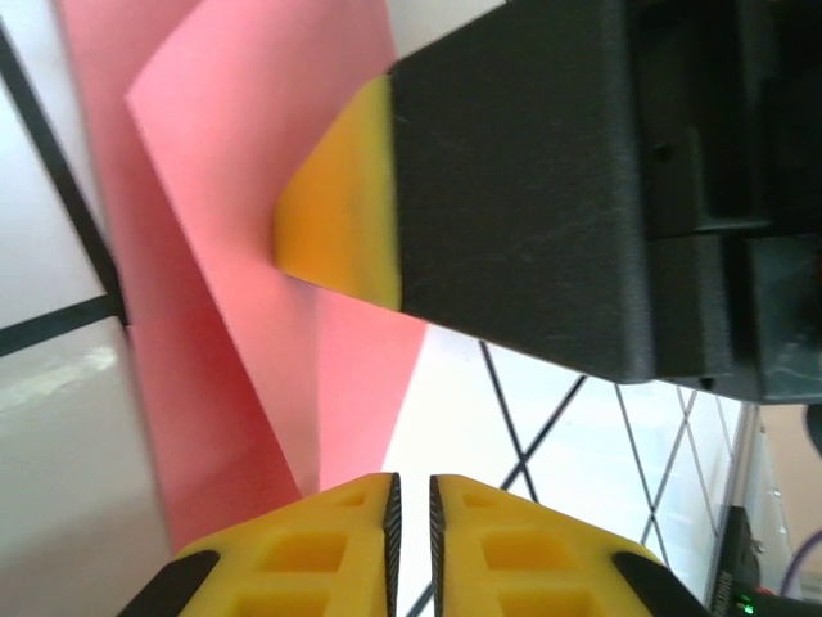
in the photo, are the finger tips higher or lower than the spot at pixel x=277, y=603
higher

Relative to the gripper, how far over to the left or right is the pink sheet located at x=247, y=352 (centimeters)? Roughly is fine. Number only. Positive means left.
4

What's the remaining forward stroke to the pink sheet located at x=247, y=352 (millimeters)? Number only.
22

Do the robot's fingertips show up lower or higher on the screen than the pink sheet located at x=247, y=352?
lower

